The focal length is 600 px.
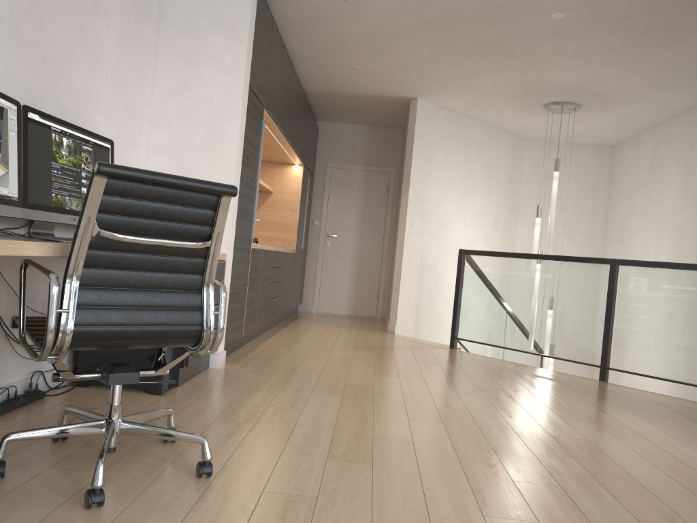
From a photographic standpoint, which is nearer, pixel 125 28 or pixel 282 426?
pixel 282 426

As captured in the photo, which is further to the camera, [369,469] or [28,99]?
[28,99]

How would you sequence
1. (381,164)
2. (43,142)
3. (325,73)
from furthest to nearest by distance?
(381,164) → (325,73) → (43,142)

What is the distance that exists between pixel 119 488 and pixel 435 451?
1.30 m

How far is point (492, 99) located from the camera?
21.8ft

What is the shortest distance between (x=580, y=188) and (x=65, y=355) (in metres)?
7.16

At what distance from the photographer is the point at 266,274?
5.46m

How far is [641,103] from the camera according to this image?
6298 mm

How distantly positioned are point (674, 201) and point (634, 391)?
9.33 feet

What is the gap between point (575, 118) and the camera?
7089 millimetres

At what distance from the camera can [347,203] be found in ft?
27.9

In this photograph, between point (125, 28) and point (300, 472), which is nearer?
point (300, 472)

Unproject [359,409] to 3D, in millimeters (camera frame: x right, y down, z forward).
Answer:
(60, 785, 3202)

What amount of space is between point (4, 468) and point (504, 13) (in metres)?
4.20

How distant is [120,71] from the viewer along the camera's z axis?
3471 mm

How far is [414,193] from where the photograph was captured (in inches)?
273

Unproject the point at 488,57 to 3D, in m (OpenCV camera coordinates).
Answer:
(1.25, -1.82, 5.38)

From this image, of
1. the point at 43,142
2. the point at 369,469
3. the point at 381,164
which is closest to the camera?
the point at 369,469

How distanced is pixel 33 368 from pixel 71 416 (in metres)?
0.43

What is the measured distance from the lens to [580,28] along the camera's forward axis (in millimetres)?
4571

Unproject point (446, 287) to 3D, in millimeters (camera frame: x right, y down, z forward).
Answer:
(1203, 314, 7432)

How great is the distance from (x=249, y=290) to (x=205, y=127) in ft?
4.55

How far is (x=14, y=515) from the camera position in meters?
1.65
